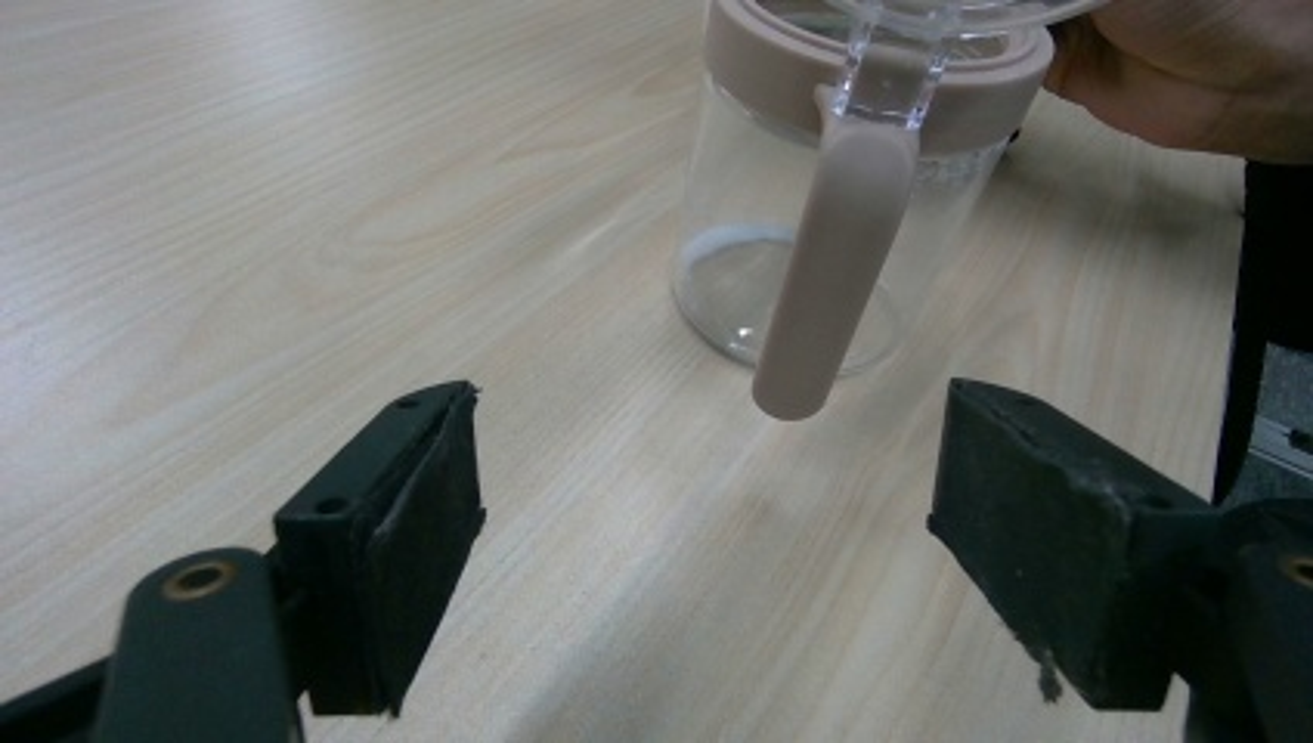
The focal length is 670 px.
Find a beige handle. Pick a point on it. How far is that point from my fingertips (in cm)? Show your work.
Where the fingertips would meet: pixel (713, 416), depth: about 11.4 cm
Beige handle: pixel (859, 193), depth: about 12.3 cm
Forward = object depth - fingertip depth = 12.3 - 11.4 = 0.9 cm
Right of the fingertips: about 2.8 cm
Down from the fingertips: about -4.0 cm
Distance = sqrt(forward^2 + right^2 + down^2) = sqrt(0.9^2 + 2.8^2 + (-4.0)^2) = 5.0 cm
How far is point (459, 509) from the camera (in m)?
0.092
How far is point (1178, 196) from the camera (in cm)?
30.2
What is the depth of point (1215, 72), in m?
0.220
